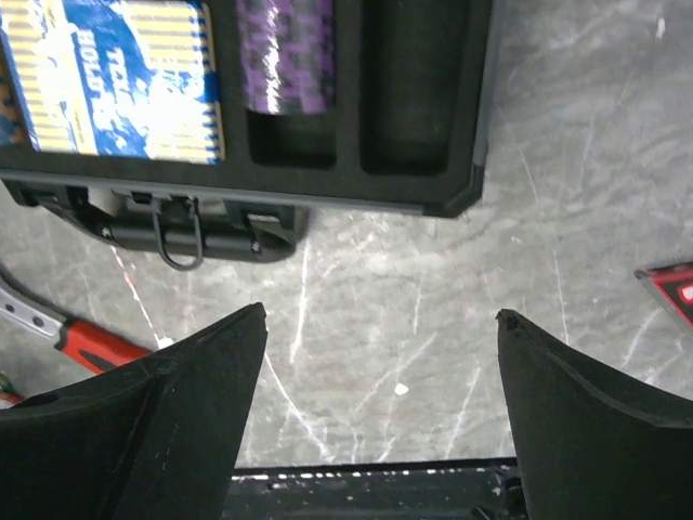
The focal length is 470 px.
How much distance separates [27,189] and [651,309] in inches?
14.13

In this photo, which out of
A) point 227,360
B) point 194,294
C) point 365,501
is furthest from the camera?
point 365,501

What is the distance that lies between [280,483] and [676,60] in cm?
40.8

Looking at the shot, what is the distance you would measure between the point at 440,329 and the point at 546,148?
13.2cm

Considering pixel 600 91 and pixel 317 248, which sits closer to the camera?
pixel 600 91

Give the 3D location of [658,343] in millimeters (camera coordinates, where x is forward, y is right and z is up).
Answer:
(278, 199, -54)

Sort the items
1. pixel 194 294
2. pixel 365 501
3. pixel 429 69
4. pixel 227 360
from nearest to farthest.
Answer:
pixel 227 360
pixel 429 69
pixel 194 294
pixel 365 501

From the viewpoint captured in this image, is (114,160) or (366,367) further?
(366,367)

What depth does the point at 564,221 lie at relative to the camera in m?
0.258

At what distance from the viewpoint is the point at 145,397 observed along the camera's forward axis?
0.085m

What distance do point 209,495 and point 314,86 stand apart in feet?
0.493

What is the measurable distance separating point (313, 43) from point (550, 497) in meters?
0.172

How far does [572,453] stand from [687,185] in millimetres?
226

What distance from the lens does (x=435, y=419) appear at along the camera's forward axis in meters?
0.342

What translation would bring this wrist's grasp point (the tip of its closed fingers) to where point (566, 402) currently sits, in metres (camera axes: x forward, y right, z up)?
(-0.067, 0.030, -0.008)

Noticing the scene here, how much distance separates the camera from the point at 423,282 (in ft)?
0.964

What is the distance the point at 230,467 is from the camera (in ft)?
0.404

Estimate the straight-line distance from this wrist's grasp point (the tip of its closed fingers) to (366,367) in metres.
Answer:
0.193

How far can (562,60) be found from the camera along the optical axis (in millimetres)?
223

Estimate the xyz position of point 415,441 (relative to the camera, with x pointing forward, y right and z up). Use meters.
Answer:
(0.355, 0.053, -0.138)

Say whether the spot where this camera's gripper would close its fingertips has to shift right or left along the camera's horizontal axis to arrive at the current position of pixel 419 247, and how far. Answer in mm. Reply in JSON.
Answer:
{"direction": "right", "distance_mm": 35}

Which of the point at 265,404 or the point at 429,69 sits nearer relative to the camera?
the point at 429,69

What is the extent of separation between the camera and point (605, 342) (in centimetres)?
28.6

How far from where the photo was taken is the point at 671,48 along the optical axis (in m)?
0.210

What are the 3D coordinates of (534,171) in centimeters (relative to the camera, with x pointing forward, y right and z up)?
(24.9, 10.4, 4.9)

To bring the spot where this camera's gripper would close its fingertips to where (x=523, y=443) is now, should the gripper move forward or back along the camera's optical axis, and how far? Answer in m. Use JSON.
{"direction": "back", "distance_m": 0.037}

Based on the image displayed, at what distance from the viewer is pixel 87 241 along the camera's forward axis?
0.333 metres
